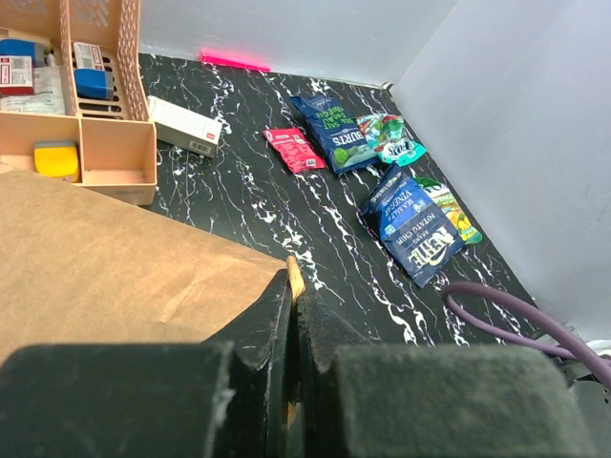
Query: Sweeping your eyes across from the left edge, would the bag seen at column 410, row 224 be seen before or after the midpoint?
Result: after
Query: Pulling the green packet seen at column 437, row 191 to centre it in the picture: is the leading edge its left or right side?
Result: left
